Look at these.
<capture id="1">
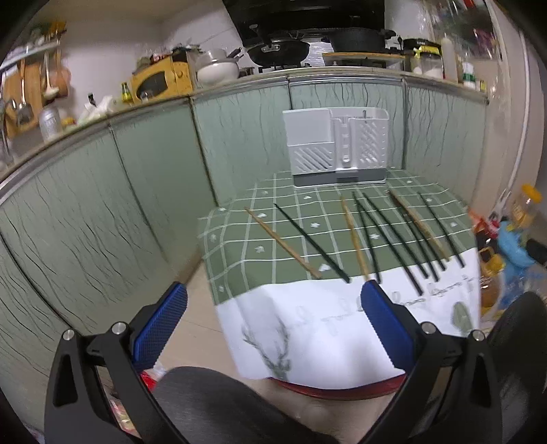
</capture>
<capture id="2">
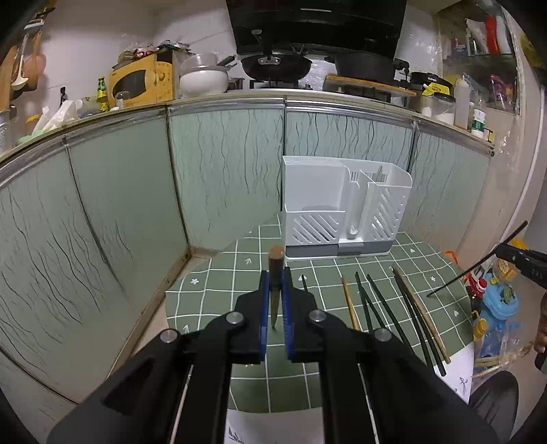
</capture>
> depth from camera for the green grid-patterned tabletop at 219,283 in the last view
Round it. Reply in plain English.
Depth: 14 inches.
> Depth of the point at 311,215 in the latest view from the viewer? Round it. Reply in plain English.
That's 14 inches.
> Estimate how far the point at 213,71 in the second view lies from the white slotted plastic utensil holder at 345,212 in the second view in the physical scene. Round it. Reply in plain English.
Somewhere around 26 inches.
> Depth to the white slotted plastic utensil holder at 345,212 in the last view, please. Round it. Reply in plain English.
I'd say 14 inches.
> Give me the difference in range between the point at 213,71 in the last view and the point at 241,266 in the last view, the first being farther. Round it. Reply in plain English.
About 7 inches.
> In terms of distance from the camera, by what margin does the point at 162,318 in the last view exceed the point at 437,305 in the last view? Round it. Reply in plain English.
18 inches more distance.
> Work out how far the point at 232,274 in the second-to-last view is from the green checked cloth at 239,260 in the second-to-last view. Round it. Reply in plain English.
The distance is about 1 inch.
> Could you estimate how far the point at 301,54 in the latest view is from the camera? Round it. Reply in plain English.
Close to 26 inches.
